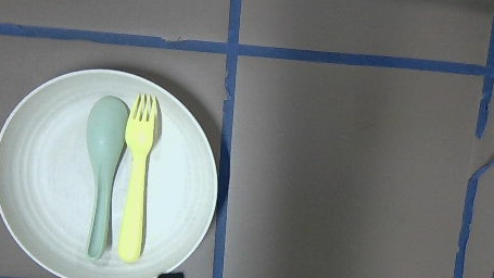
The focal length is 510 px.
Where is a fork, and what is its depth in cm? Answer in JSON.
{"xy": [143, 111], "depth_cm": 45.3}
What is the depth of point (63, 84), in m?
0.446
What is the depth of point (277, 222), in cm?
49.3
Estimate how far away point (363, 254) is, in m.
0.502
